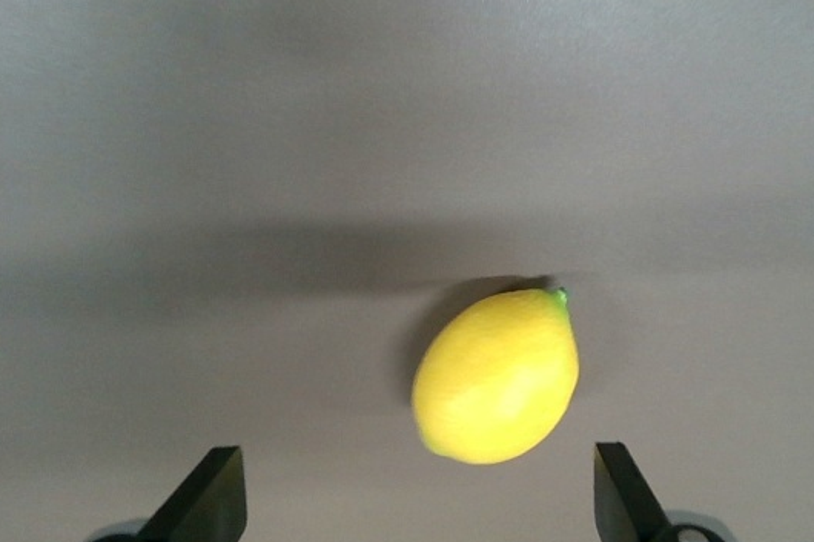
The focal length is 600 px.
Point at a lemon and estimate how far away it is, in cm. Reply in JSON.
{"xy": [498, 372], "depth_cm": 21.8}
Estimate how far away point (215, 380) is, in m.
0.275
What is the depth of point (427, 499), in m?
0.306
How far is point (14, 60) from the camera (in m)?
0.219
